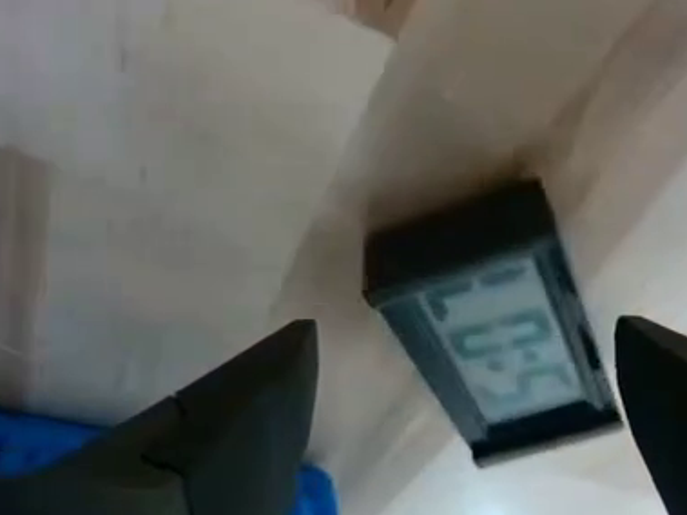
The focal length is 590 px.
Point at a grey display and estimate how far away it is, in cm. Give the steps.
Position in the image: (492, 345)
Edge pixels: (408, 356), (578, 299)
Span in pixels = √((578 - 408)² + (356 - 299)²) = 179 px
Physical span ≈ 3.5 cm
Distance = focal length · physical span / span in pixels = 590 · 3.5 / 179 = 11.5 cm
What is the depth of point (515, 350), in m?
0.118
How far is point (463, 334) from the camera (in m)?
0.114
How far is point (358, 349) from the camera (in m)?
0.135
